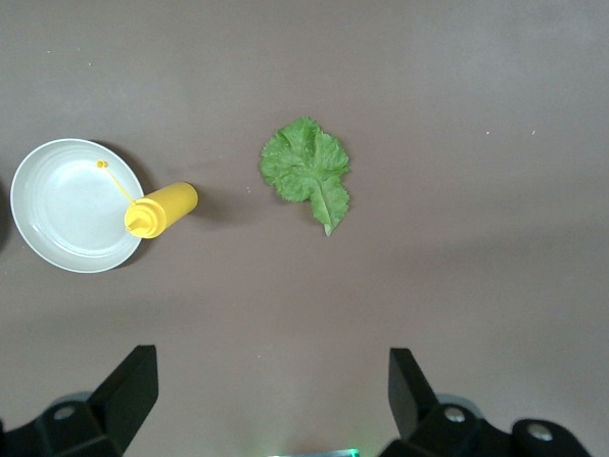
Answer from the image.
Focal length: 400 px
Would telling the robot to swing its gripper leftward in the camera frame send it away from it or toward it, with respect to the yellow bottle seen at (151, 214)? Toward it.
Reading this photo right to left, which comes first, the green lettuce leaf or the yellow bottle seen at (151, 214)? The green lettuce leaf.
